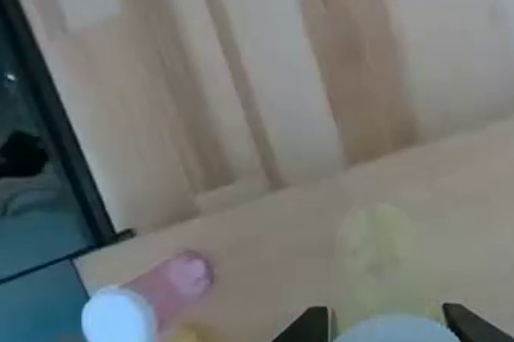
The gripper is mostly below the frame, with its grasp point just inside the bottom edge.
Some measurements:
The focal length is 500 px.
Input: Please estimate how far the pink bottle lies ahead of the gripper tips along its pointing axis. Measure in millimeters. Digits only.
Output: 56
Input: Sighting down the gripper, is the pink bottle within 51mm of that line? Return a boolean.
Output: False
